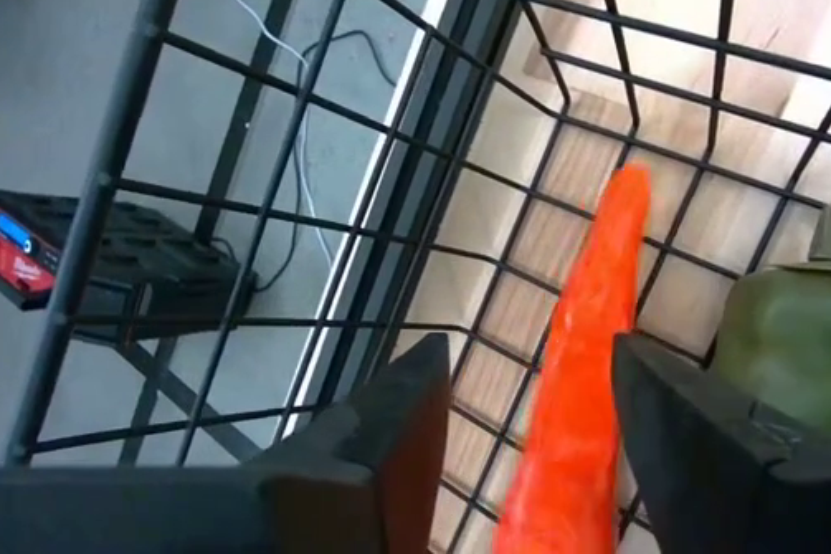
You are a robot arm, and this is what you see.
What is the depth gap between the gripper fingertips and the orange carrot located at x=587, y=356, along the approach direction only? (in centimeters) Around 3.4 cm
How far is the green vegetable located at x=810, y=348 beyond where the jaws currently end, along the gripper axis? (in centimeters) Around 1.5 cm
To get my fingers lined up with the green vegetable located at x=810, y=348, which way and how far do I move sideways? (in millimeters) Right 67 mm
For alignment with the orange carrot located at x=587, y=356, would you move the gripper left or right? Right
